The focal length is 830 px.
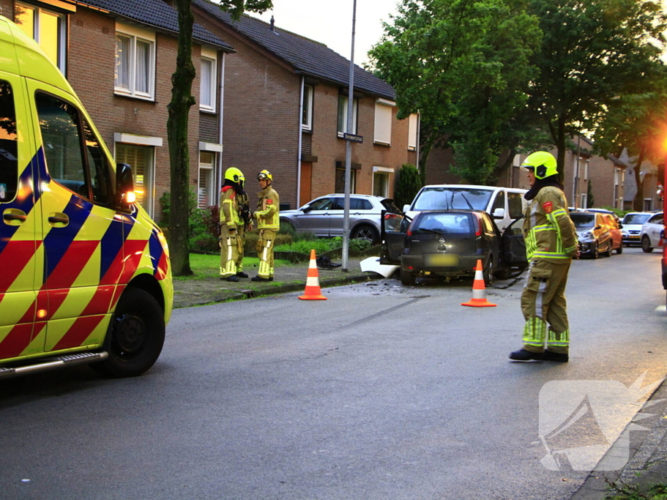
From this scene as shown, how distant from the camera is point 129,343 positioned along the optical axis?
692cm

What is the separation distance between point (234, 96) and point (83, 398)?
26.7 m

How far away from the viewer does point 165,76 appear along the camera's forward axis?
23693 mm

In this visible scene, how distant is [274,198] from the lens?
48.4 ft

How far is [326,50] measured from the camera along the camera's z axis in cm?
3794

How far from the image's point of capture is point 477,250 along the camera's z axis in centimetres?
1531

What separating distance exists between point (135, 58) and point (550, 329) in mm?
17540

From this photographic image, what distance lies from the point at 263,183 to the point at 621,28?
30.6 metres

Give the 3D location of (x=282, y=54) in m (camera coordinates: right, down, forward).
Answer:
(-1.90, -7.25, 30.71)

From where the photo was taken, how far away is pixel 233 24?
31601 millimetres

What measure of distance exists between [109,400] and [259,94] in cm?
2599

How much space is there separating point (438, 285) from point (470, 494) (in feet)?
39.5

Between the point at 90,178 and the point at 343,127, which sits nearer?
the point at 90,178

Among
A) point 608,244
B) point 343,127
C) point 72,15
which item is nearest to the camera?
point 72,15

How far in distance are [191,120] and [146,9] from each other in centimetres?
345

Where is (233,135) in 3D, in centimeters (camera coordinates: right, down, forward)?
(-385, -439, 3180)

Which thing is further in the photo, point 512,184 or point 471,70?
point 512,184

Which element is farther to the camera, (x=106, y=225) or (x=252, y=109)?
(x=252, y=109)

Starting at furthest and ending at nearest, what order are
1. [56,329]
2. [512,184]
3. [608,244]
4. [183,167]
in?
[512,184]
[608,244]
[183,167]
[56,329]

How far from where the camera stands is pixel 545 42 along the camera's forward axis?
133 feet

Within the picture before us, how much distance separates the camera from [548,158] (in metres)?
8.11

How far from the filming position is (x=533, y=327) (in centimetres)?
794

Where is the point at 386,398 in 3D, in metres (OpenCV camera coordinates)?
(0.41, 1.15, 6.38)
